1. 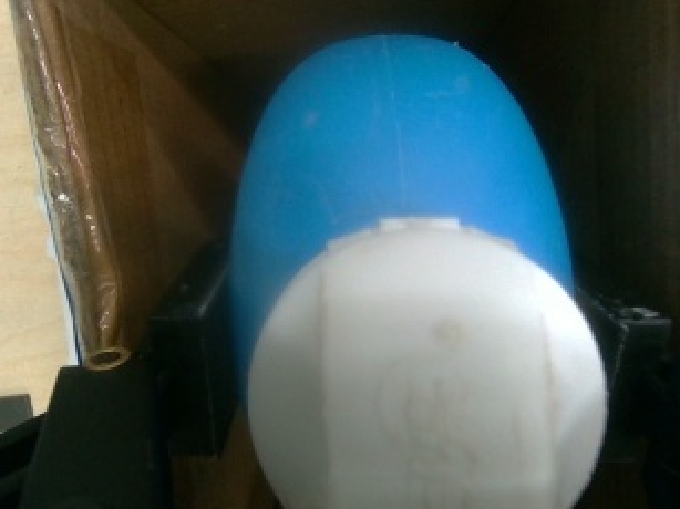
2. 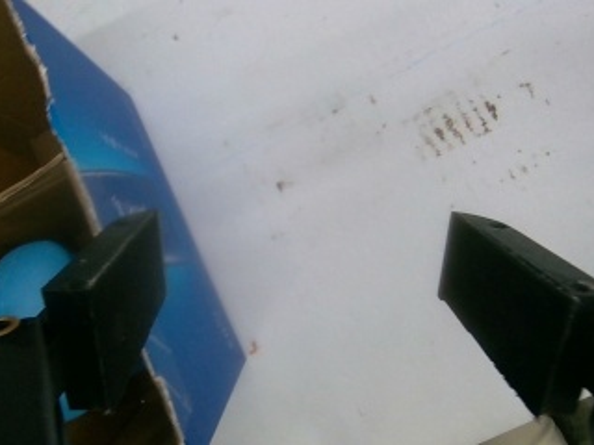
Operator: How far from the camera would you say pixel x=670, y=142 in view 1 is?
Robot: 2.9 in
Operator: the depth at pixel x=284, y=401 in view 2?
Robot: 13.0 in
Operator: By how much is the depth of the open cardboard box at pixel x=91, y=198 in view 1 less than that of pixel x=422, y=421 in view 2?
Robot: 10.0 in
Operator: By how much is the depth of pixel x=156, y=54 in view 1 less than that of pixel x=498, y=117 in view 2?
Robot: 9.1 in
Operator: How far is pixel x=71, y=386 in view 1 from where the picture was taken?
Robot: 2.5 in
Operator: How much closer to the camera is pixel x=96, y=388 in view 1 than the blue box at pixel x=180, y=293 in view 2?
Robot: 7.1 in
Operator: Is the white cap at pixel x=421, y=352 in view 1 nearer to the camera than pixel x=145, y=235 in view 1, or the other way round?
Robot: the white cap at pixel x=421, y=352 in view 1
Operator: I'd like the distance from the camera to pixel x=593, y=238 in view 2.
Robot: 13.2 in
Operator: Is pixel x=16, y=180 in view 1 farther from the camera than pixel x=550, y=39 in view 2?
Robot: nope
